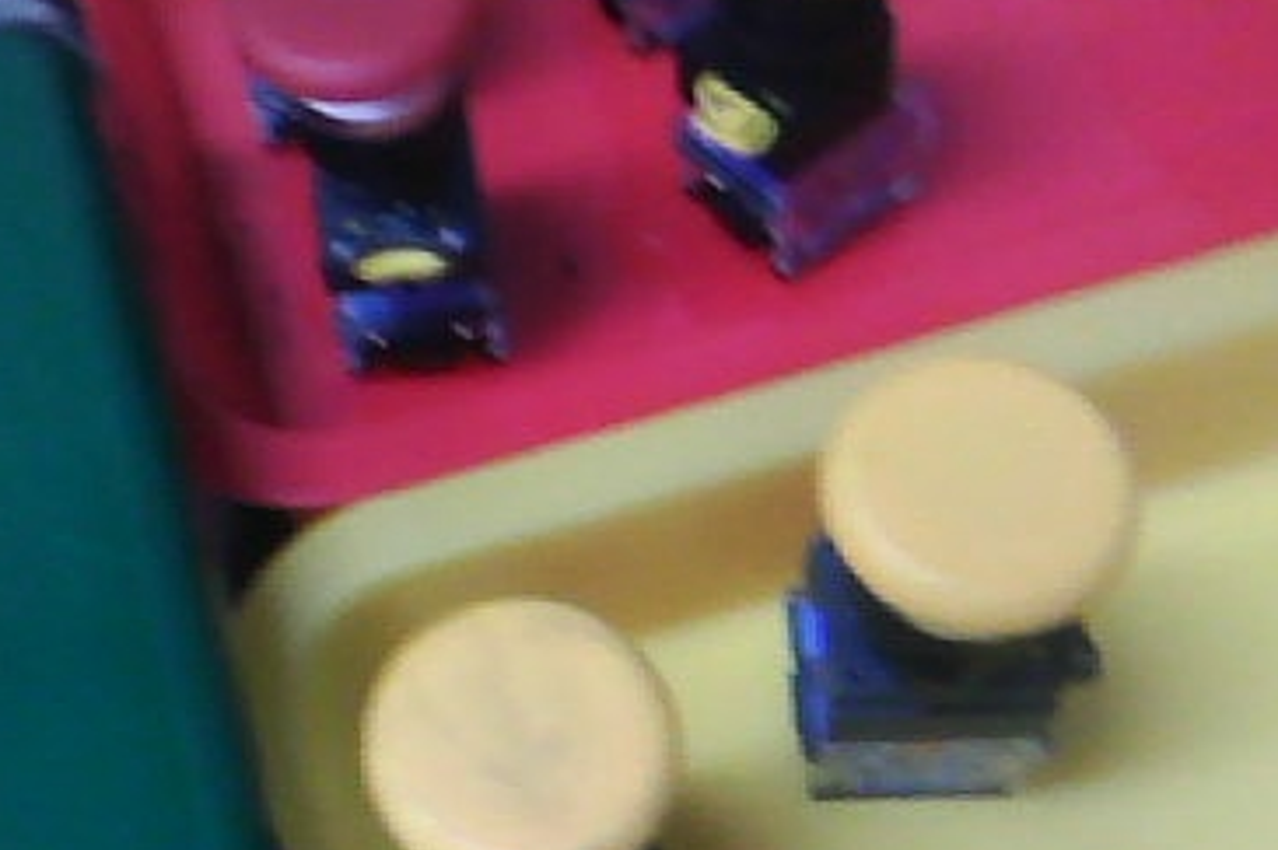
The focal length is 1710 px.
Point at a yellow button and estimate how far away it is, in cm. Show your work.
Location: (975, 484)
Opposite edges: (821, 500), (1136, 500)
Size in pixels = 1136 - 821 = 315 px
Real size ≈ 3.8 cm
Distance = focal length × real size / size in pixels = 1710 × 3.8 / 315 = 20.6 cm
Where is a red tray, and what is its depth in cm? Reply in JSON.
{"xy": [1185, 47], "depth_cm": 34.4}
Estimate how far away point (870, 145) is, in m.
0.31
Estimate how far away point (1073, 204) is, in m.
0.33
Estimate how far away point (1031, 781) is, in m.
0.28
